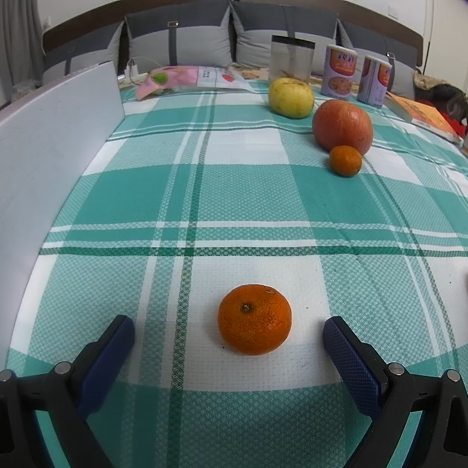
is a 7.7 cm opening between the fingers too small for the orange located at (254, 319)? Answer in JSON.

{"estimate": false}

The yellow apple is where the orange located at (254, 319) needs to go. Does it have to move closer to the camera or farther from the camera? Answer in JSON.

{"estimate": "farther"}

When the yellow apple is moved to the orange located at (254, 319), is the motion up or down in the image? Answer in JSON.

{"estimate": "down"}

